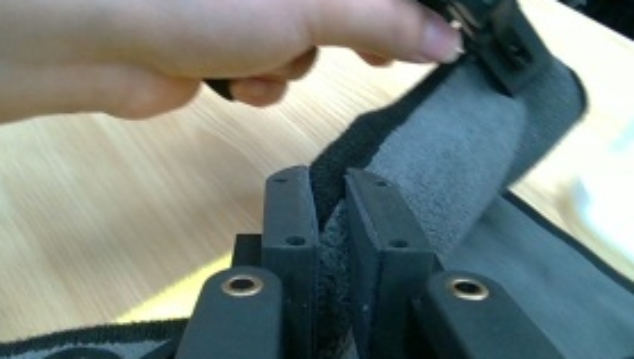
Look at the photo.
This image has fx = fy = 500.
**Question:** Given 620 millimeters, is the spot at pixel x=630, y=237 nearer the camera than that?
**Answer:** yes

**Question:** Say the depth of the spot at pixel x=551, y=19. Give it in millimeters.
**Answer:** 513 millimeters

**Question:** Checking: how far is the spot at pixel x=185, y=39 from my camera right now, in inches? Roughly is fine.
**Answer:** 6 inches

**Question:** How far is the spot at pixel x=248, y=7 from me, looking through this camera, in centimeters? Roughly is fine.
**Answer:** 14 centimeters

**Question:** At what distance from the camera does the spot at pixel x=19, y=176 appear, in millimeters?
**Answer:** 233 millimeters

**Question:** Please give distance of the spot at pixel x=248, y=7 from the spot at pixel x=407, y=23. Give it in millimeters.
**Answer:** 61 millimeters

